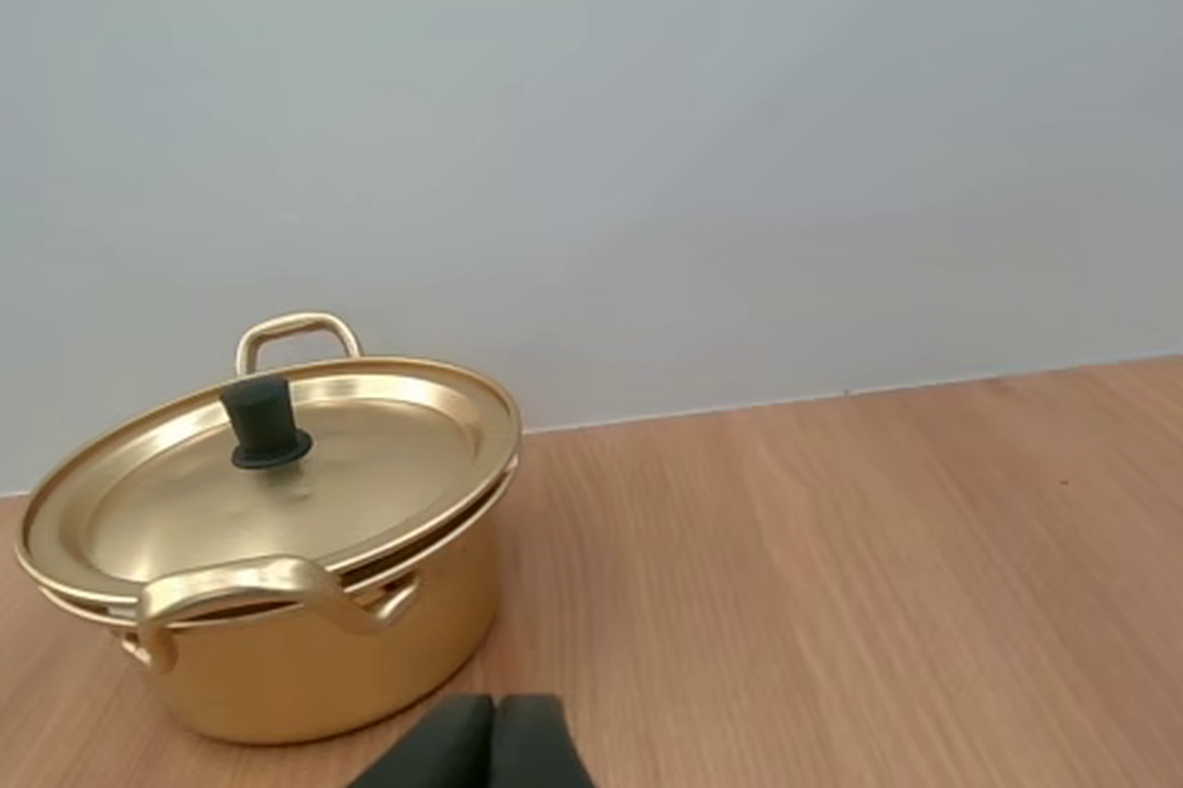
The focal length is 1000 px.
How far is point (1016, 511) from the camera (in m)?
0.392
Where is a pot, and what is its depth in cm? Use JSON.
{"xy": [299, 643], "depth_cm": 29.4}
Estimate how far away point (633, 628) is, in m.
0.359
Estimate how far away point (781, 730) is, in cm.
30.7
